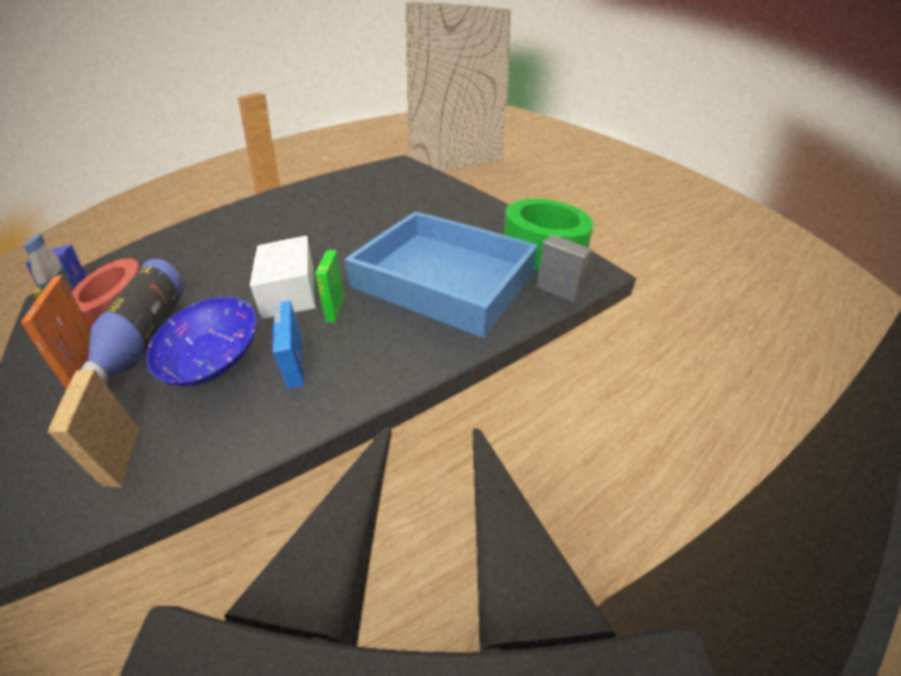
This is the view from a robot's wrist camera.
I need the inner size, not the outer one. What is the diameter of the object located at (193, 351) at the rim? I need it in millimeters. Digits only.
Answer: 114
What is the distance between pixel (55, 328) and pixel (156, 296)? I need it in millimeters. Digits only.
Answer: 123
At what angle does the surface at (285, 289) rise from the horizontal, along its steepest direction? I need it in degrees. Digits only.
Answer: 90
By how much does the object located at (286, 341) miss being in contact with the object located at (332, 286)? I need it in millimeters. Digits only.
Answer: 30
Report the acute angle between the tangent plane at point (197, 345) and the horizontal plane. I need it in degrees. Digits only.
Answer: 2
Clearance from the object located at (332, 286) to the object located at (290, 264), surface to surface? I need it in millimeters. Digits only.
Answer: 18
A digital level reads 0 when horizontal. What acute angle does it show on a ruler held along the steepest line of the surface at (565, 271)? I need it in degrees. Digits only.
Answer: 90
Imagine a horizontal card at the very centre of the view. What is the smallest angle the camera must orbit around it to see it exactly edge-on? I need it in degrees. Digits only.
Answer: 43
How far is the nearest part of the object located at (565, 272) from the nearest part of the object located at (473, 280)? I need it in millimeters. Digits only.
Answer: 14
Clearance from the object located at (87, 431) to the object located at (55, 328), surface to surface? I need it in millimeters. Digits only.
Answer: 71
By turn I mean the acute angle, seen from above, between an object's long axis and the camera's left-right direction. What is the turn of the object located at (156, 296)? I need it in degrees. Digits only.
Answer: 89
